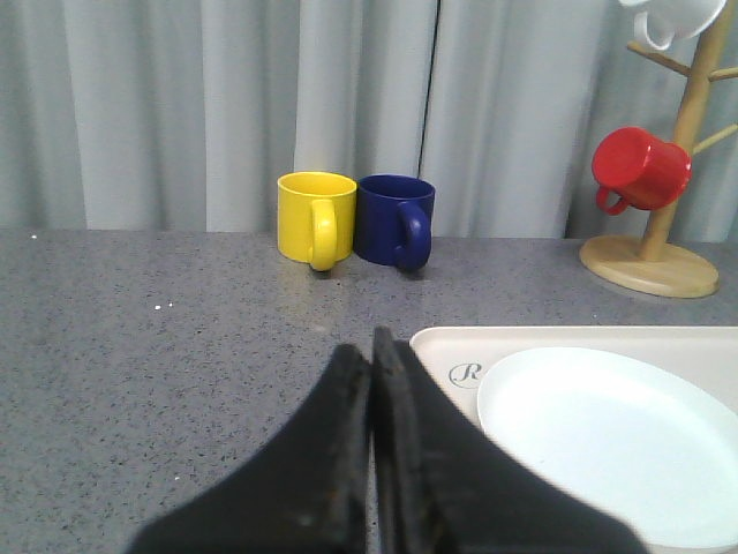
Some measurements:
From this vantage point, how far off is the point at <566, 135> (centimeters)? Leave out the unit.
68.3
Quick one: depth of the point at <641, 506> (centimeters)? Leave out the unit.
34.1
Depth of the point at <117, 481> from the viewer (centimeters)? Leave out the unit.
33.5
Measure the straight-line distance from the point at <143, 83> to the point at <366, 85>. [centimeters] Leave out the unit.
24.6
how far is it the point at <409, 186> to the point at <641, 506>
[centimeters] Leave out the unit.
41.7
